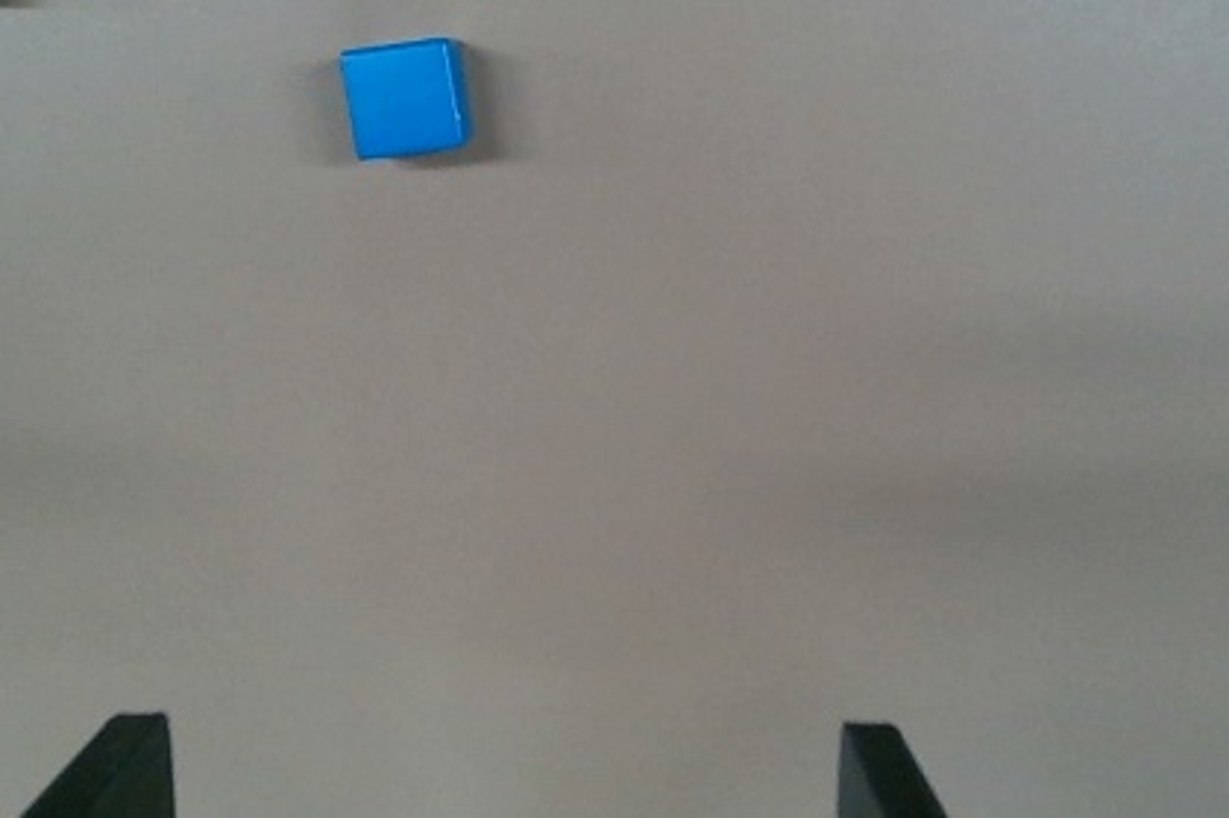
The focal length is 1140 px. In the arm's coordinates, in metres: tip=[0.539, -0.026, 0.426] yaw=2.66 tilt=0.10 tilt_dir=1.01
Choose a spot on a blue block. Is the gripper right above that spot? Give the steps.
Blue block: pixel (406, 98)
Spot straight below the gripper: (571, 269)
Error right in the picture ≈ -0.073 m
Error up in the picture ≈ 0.087 m
Picture right, in the arm's axes = (cos(yaw), sin(yaw)) = (cos(2.66), sin(2.66)) = (-0.886, 0.463)
Picture up, in the arm's axes = (-sin(yaw), cos(yaw)) = (-0.463, -0.886)
Move = error right · picture right + error up · picture up = -0.073 · (-0.886, 0.463) + 0.087 · (-0.463, -0.886) = (0.024, -0.111) m
Target = tip + move = (0.539, -0.026) + (0.024, -0.111) = (0.563, -0.137) m
Distance to move = √(0.024² + (-0.111)²) = 0.114 m
Lined up (within 0.02 m)? 0.114 ≥ 0.02, so no
